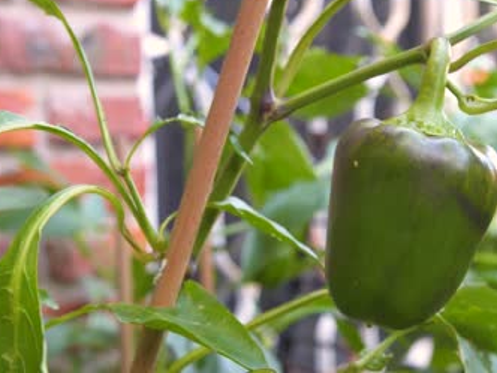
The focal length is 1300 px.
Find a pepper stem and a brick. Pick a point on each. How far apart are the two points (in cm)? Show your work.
Pepper stem: pixel (431, 95), depth ≈ 52.4 cm
Brick: pixel (87, 119), depth ≈ 128.5 cm
Offset across the image ≈ 28.0 cm
Depth offset = 128.5 − 52.4 = 76.1 cm
Distance = √(offset across the image² + depth offset²) = √(28.0² + 76.1²) = 81.1 cm
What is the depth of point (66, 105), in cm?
127.5
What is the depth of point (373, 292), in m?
0.513
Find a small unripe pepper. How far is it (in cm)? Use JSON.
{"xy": [407, 207], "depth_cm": 49.7}
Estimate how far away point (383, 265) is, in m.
0.509
